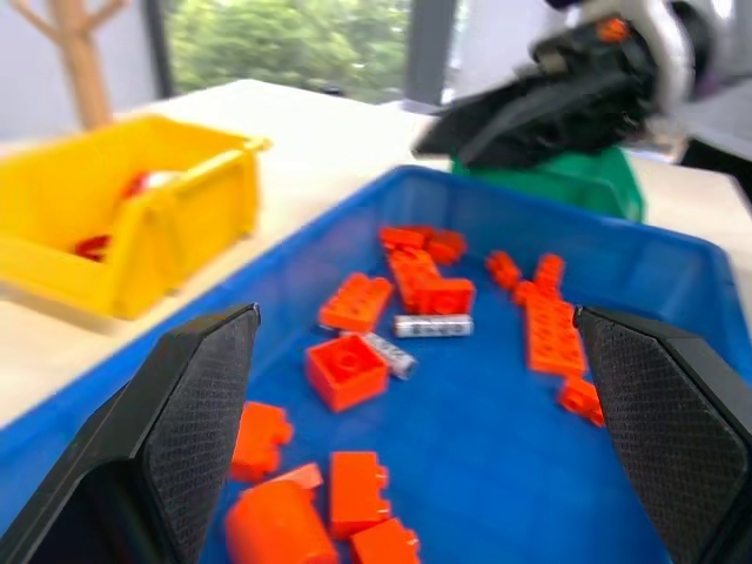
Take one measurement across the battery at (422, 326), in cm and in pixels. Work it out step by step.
Physical size ≈ 4.7 cm
Edge pixels: (394, 327), (472, 325)
Size in pixels = √((472 − 394)² + (327 − 325)²) = 78 px
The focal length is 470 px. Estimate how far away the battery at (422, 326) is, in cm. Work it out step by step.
Depth = focal length × physical size / size in pixels = 470 × 4.7 / 78 = 28.3 cm
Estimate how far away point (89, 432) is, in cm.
6.0
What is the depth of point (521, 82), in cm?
24.0
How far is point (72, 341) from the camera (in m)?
0.264
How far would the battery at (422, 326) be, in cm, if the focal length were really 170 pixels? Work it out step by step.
Depth = focal length × physical size / size in pixels = 170 × 4.7 / 78 = 10.2 cm
